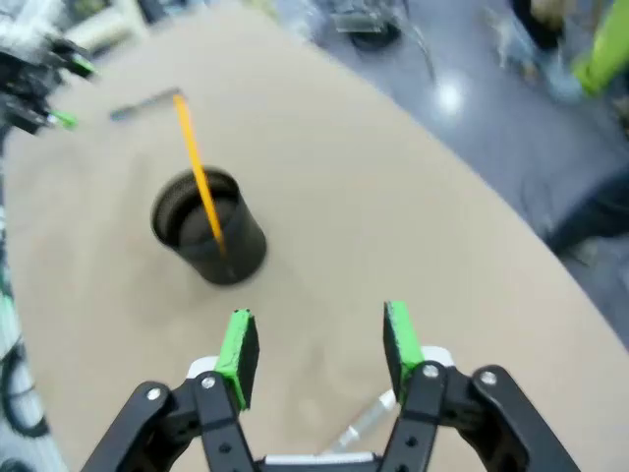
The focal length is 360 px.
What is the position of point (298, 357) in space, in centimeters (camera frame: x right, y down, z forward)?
(-1.6, 10.5, 32.0)

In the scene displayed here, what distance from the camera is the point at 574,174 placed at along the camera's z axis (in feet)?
4.445

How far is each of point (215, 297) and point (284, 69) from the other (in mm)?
346

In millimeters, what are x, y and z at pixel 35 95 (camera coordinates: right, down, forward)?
(-334, -176, 303)

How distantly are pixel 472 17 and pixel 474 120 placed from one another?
108.1 centimetres

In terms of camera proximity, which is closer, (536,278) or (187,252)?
(187,252)

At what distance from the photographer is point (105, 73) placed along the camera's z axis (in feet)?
1.837

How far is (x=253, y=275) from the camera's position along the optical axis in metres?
0.356

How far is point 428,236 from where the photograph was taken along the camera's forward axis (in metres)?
0.355

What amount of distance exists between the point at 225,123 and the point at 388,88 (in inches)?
55.53

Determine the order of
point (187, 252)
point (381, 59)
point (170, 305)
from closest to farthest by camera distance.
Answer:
point (187, 252)
point (170, 305)
point (381, 59)

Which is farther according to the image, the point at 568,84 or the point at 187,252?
the point at 568,84

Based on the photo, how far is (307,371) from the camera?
314mm

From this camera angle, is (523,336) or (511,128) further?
(511,128)

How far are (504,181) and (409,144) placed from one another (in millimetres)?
1203

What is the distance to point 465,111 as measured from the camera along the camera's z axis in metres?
1.545

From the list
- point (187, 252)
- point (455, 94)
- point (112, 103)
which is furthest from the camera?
point (455, 94)

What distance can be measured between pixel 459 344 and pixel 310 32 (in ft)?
6.493

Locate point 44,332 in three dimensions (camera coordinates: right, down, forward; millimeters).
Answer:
(-344, 113, 350)

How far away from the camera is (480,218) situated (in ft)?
1.171

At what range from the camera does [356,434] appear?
28.5 centimetres

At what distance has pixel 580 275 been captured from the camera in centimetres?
112.1

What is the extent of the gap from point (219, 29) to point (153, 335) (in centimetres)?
54.0
